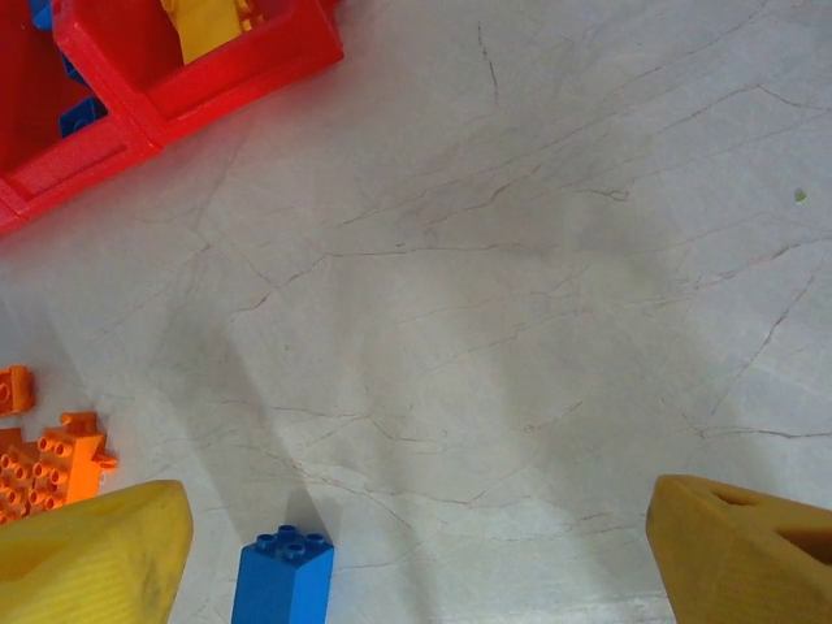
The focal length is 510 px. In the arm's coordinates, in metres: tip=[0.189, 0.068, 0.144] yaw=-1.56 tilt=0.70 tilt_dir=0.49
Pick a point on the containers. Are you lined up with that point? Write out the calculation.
Containers: pixel (195, 78)
Where the gripper would land if lowered vertically: (534, 439)
Offset right in the image ~ -0.153 m
Offset up in the image ~ 0.182 m
Image right, in the arm's axes = (cos(yaw), sin(yaw)) = (cos(-1.56), sin(-1.56)) = (0.011, -1.000)
Image up, in the arm's axes = (-sin(yaw), cos(yaw)) = (1.000, 0.011)
Move = offset right * image right + offset up * image up = -0.153 * (0.011, -1.000) + 0.182 * (1.000, 0.011) = (0.180, 0.155) m
Target = tip + move = (0.189, 0.068) + (0.180, 0.155) = (0.369, 0.223) m
Length of the move = sqrt(0.180**2 + 0.155**2) = 0.238 m
Lined up (within 0.02 m)? 0.238 >= 0.02, so no
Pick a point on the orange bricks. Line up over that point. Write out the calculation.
Orange bricks: pixel (46, 462)
Where the gripper would land if lowered vertically: (534, 439)
Offset right in the image ~ -0.290 m
Offset up in the image ~ -0.018 m
Image right, in the arm's axes = (cos(yaw), sin(yaw)) = (cos(-1.56), sin(-1.56)) = (0.011, -1.000)
Image up, in the arm's axes = (-sin(yaw), cos(yaw)) = (1.000, 0.011)
Move = offset right * image right + offset up * image up = -0.290 * (0.011, -1.000) + (-0.018) * (1.000, 0.011) = (-0.021, 0.290) m
Target = tip + move = (0.189, 0.068) + (-0.021, 0.290) = (0.168, 0.358) m
Length of the move = sqrt((-0.021)**2 + 0.290**2) = 0.291 m
Lined up before moving (within 0.02 m)? 0.291 >= 0.02, so no
